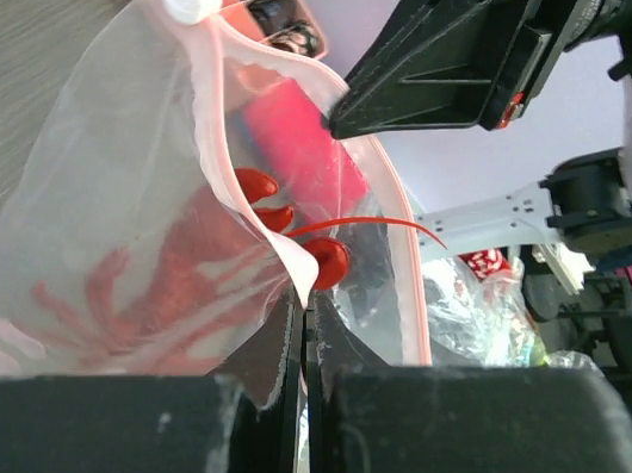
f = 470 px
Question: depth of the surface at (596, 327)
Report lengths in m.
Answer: Depth: 3.536 m.

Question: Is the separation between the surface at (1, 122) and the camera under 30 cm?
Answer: nope

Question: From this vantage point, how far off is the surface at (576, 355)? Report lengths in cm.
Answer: Looks like 146.0 cm.

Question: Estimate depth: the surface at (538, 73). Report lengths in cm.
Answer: 21.6 cm.

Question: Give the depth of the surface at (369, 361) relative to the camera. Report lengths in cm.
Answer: Somewhere near 8.6 cm.

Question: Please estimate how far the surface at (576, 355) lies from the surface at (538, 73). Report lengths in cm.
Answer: Somewhere around 150.5 cm.

